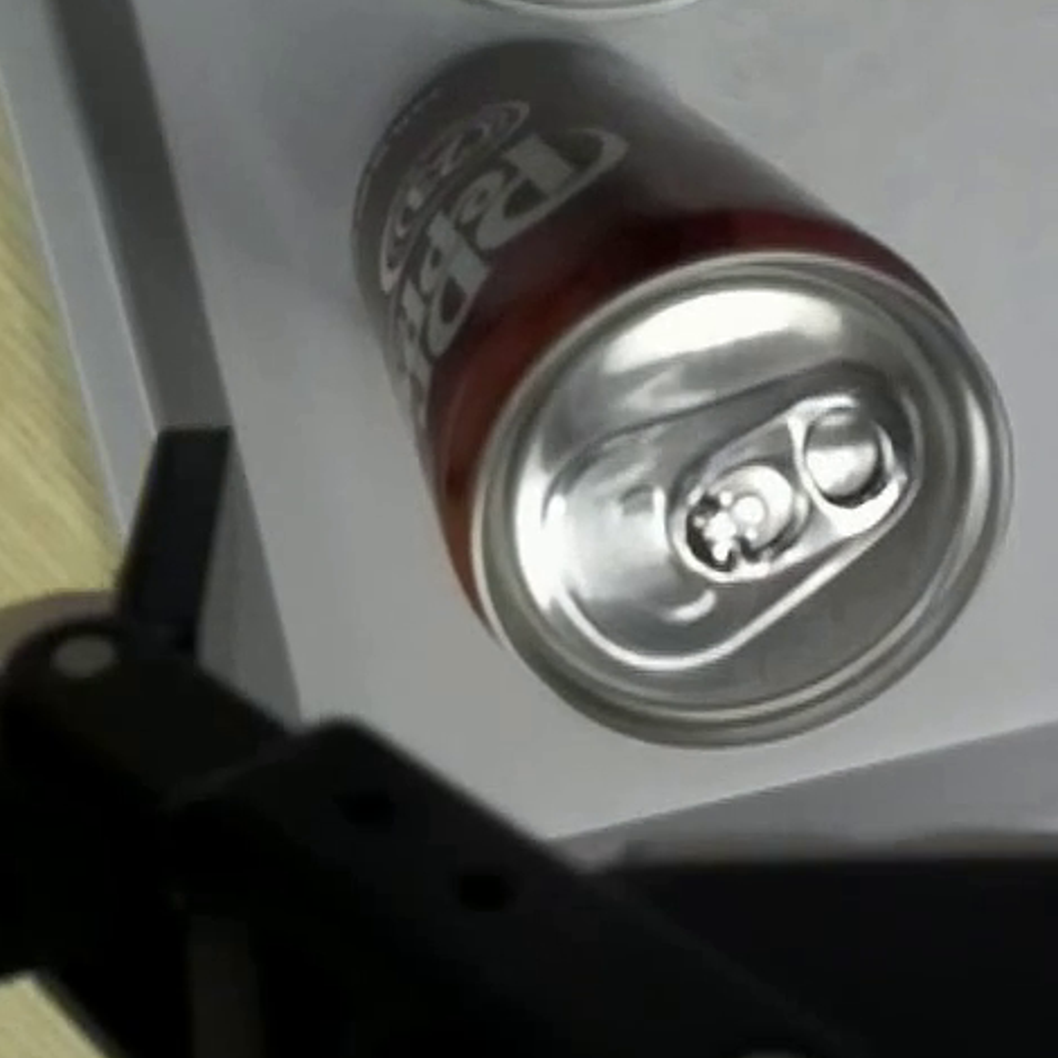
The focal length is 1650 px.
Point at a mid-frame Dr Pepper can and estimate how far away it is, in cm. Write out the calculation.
Position in the image: (689, 370)
Endpoints: (489, 625), (803, 191)
Size in pixels = sqrt((803 - 489)^2 + (625 - 191)^2) = 536 px
Physical size ≈ 5.6 cm
Distance = focal length * physical size / size in pixels = 1650 * 5.6 / 536 = 17.2 cm
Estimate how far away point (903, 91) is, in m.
0.260
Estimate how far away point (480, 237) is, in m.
0.193
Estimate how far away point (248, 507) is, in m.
0.271
